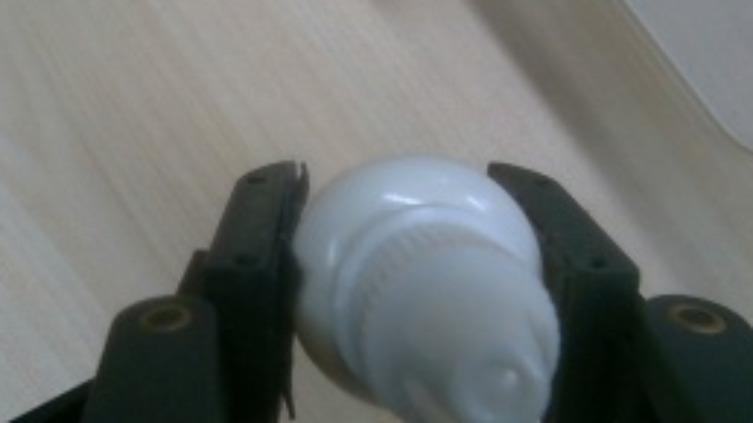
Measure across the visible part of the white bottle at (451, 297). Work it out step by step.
Real size ≈ 3.0 cm
Opposite edges: (299, 297), (547, 297)
Size in pixels = 547 - 299 = 248 px
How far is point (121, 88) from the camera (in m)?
0.17
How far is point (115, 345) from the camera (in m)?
0.07
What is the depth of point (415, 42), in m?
0.17
